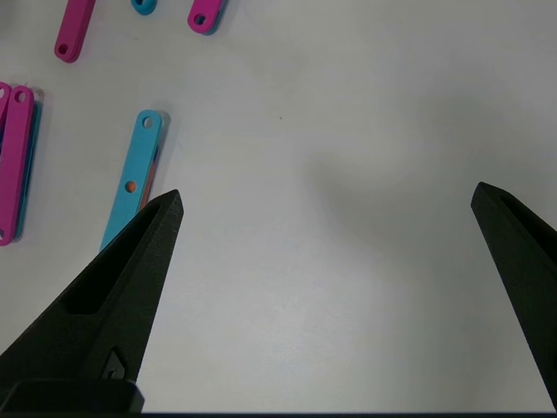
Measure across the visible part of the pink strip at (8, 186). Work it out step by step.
Real size ~ 12.9 cm
Edges: (0, 245), (23, 86)
Size in pixels = sqrt((23 - 0)**2 + (245 - 86)**2) = 161 px
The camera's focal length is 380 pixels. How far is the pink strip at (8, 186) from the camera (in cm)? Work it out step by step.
Depth = focal length * real size / size in pixels = 380 * 12.9 / 161 = 30.4 cm
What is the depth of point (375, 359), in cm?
25.5
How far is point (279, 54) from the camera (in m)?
0.282
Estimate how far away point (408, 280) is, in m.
0.256
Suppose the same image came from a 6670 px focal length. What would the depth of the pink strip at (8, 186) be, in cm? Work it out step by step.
Depth = focal length * real size / size in pixels = 6670 * 12.9 / 161 = 534.4 cm
